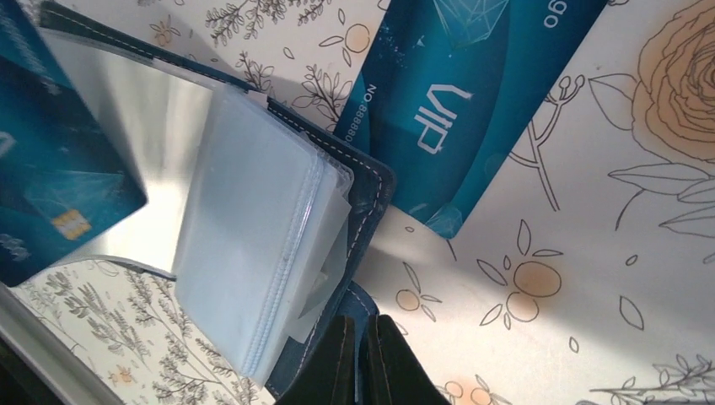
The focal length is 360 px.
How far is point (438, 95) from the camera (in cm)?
10.8
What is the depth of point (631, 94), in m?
0.088
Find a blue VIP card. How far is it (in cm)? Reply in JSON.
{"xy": [70, 193], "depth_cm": 12.8}
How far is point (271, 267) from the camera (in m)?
0.118
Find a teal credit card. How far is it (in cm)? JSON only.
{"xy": [468, 59], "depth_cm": 10.3}
